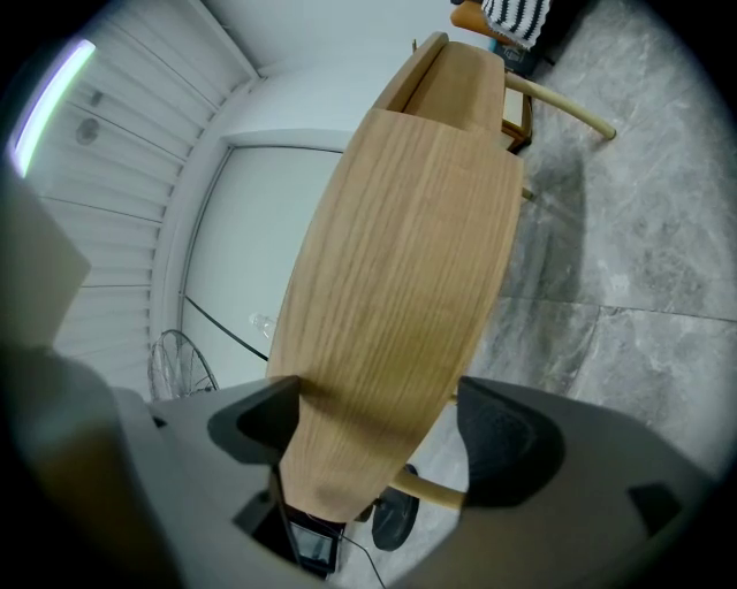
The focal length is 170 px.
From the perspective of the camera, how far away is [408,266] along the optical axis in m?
0.076

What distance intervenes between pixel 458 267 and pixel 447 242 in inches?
0.49

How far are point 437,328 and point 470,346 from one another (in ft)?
0.065

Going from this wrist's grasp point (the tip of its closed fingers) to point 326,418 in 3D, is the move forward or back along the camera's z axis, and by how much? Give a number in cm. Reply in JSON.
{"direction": "back", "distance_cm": 2.0}

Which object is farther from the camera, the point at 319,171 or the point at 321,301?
the point at 319,171

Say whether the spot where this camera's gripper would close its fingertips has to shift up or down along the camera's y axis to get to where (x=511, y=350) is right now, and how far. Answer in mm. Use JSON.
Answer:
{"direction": "down", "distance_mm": 104}

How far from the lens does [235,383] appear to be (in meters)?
1.290

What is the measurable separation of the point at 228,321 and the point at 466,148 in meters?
1.838

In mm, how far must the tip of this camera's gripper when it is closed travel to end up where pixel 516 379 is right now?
480

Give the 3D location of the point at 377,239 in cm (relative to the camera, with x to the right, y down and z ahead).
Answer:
(0.1, -2.5, 7.7)

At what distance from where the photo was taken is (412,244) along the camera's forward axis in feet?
0.246

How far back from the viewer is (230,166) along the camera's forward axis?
4.196ft

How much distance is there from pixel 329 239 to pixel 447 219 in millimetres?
55

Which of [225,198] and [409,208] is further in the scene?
[225,198]

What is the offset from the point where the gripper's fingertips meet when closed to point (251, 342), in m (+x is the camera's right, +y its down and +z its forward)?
(-1.012, 0.341, 1.138)

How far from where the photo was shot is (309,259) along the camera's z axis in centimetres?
8.1

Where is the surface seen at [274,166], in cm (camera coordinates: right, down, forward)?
(-87.6, -112.8, 120.1)

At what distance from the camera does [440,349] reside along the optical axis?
7.7 cm

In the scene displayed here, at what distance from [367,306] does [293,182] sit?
1.561 meters

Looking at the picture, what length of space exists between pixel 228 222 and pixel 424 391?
1956mm

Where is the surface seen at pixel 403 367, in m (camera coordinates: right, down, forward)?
(0.014, 0.035, 0.079)

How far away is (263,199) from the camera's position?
3.983 ft

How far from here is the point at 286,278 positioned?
1189 mm

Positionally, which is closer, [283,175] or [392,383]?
[392,383]

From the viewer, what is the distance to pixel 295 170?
117.5 centimetres
